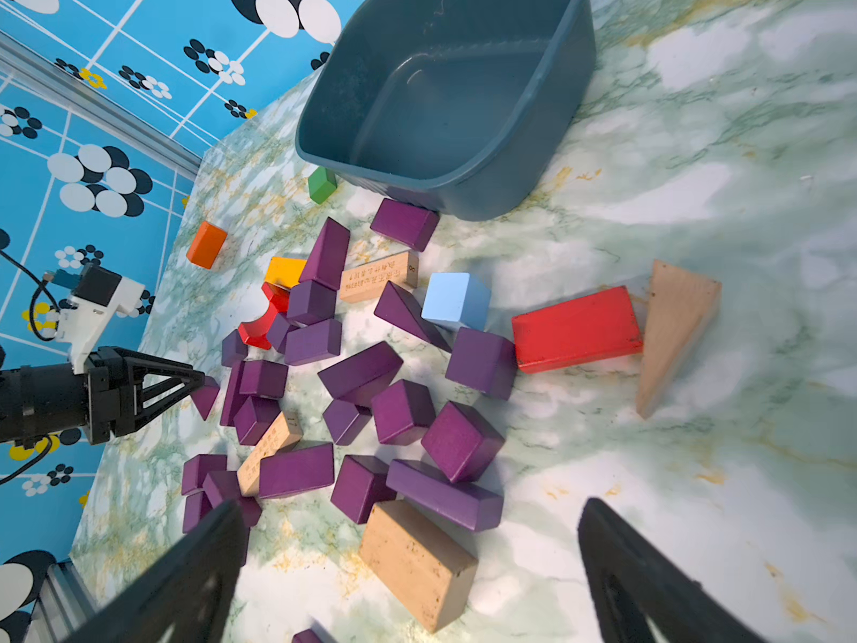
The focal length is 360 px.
Which is nearer the fingertip pads, the red block near (x=586, y=329) or the tan block near (x=419, y=561)?
Answer:
the tan block
Operator question: is the purple bar near (x=465, y=503) on the right of the gripper?
Answer:
yep
Straight-line distance, gripper fingertips to the light-blue block near (x=458, y=296), in mm?
Answer:
143 millimetres
